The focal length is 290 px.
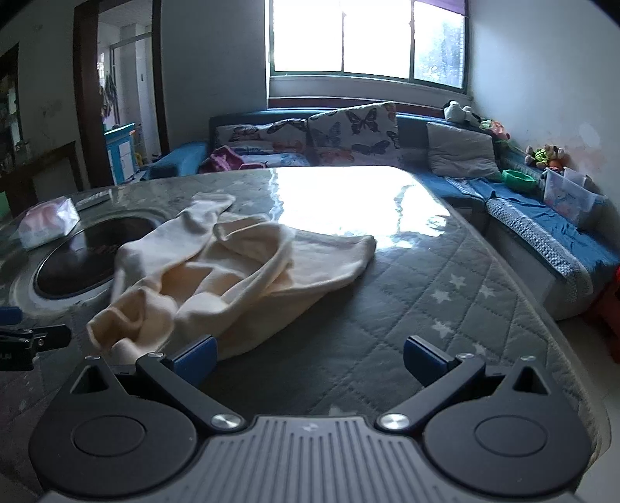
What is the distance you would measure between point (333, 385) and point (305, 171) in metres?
0.52

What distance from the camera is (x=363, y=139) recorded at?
1.74 metres

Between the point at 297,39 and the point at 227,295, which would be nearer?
the point at 227,295

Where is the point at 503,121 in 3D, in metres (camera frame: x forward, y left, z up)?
(1.903, -1.736, 1.336)

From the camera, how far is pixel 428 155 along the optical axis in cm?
185.6

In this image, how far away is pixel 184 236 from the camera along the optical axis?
0.36m

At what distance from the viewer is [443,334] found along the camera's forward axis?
235 mm

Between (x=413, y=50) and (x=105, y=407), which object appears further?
(x=413, y=50)

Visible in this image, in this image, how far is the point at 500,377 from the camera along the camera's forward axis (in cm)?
7.1

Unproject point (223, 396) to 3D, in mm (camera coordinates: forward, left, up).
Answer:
(187, 63, -92)

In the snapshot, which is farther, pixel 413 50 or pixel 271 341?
pixel 413 50

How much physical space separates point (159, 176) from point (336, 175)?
103.1cm

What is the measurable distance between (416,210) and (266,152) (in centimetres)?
145.4

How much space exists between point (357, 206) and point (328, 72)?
2505 millimetres

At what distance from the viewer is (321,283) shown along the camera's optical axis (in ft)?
0.80

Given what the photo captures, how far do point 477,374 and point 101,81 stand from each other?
162.59 inches

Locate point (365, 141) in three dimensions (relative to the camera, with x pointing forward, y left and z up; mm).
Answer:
(1748, -367, 844)

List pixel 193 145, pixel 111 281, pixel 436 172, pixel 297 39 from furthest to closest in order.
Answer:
pixel 297 39 > pixel 436 172 > pixel 193 145 > pixel 111 281

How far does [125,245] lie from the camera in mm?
296

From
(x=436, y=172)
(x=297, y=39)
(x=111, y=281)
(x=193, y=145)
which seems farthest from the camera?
(x=297, y=39)

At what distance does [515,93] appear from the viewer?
5.344 ft

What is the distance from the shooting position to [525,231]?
115.2 centimetres

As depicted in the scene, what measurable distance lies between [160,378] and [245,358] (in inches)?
5.98
